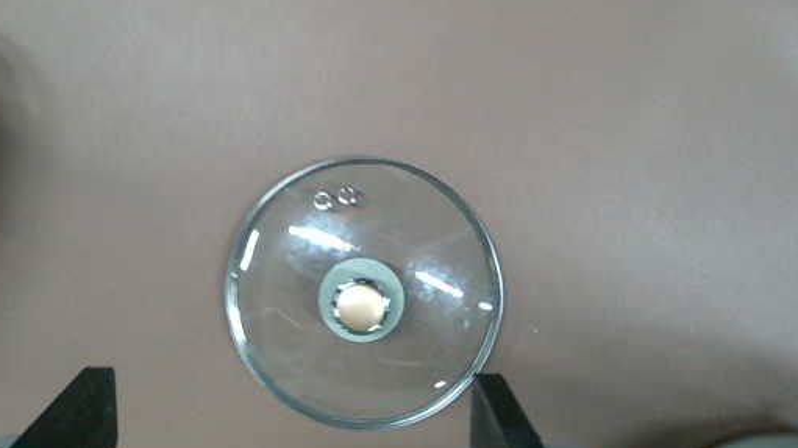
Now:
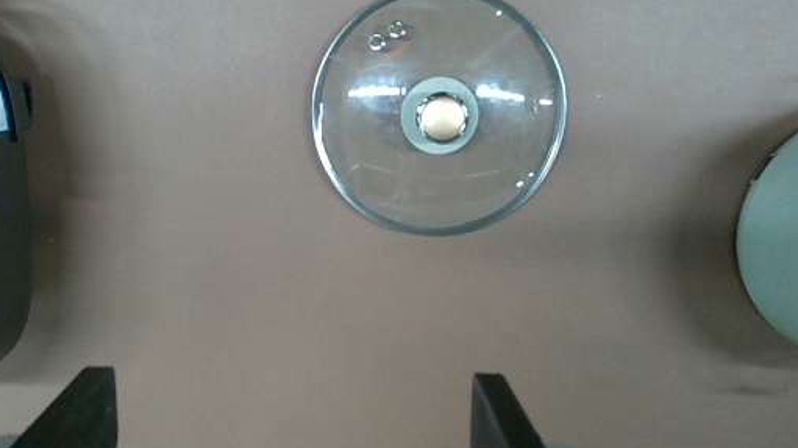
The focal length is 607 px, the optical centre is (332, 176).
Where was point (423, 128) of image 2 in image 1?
[338, 310]
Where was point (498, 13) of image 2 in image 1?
[457, 212]
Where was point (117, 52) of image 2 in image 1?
[60, 116]
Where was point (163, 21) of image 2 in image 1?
[117, 101]
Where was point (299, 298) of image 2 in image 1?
[153, 438]
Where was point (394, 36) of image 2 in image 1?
[342, 201]
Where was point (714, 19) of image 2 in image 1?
[672, 293]
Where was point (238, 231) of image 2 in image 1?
[115, 343]
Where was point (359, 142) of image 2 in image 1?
[273, 294]
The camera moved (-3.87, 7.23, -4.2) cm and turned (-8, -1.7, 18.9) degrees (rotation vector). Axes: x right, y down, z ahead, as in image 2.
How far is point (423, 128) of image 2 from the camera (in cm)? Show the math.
Same point in image 1: (338, 310)
Lens distortion: small
With the camera's turn undone = (338, 310) rotated by (8, 1.7, -18.9) degrees = (384, 213)
Shift in y = 213 - 128 = 85 px
Pixels from centre = 213 - 176 = 37 px
Depth = (focal length × move down - pixels from centre × move ahead) / shift = (607 × 7.23 - 37 × (-4.2)) / 85 = (4388.61 - (-155.4)) / 85 = 4544.01 / 85 = 53.5 cm
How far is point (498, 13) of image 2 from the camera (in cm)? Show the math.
Same point in image 1: (457, 212)
Lens distortion: small
With the camera's turn undone = (457, 212) rotated by (8, 1.7, -18.9) degrees = (467, 83)
Shift in y = 83 - 13 = 70 px
Pixels from centre = 83 - 176 = -93 px
Depth = (focal length × move down - pixels from centre × move ahead) / shift = (607 × 7.23 - (-93) × (-4.2)) / 70 = (4388.61 - 390.6) / 70 = 3998.01 / 70 = 57.1 cm
